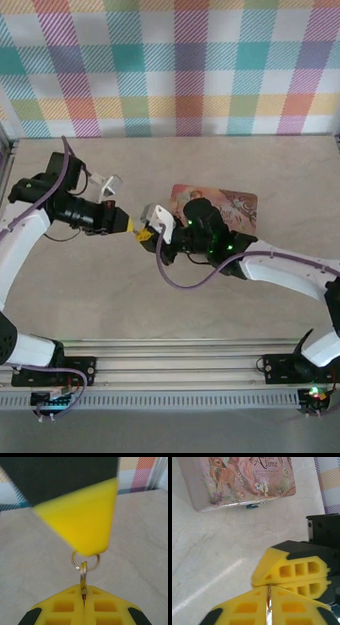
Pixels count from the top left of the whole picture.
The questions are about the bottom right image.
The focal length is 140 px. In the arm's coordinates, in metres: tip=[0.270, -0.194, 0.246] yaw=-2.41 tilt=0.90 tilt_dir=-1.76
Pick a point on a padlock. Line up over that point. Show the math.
Padlock: at (252, 506)
Where the gripper would land: (181, 564)
Offset right in the image ≈ 0.133 m
Offset up in the image ≈ 0.126 m
Image right, in the arm's axes = (cos(yaw), sin(yaw)) = (cos(-2.41), sin(-2.41)) = (-0.744, -0.668)
Image up, in the arm's axes = (-sin(yaw), cos(yaw)) = (0.668, -0.744)
Move = offset right · image right + offset up · image up = 0.133 · (-0.744, -0.668) + 0.126 · (0.668, -0.744) = (-0.015, -0.183) m
New position = tip + move = (0.270, -0.194) + (-0.015, -0.183) = (0.255, -0.377) m
Distance to move = √((-0.015)² + (-0.183)²) = 0.184 m
Lined up before the move (within 0.02 m)? 0.184 ≥ 0.02, so no
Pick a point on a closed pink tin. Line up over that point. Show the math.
Closed pink tin: at (238, 478)
Where the gripper would land: (181, 564)
Offset right in the image ≈ 0.065 m
Offset up in the image ≈ 0.153 m
Image right, in the arm's axes = (cos(yaw), sin(yaw)) = (cos(-2.41), sin(-2.41)) = (-0.744, -0.668)
Image up, in the arm's axes = (-sin(yaw), cos(yaw)) = (0.668, -0.744)
Move = offset right · image right + offset up · image up = 0.065 · (-0.744, -0.668) + 0.153 · (0.668, -0.744) = (0.054, -0.157) m
New position = tip + move = (0.270, -0.194) + (0.054, -0.157) = (0.324, -0.351) m
Distance to move = √(0.054² + (-0.157)²) = 0.166 m
Lined up before the move (within 0.02 m)? 0.166 ≥ 0.02, so no
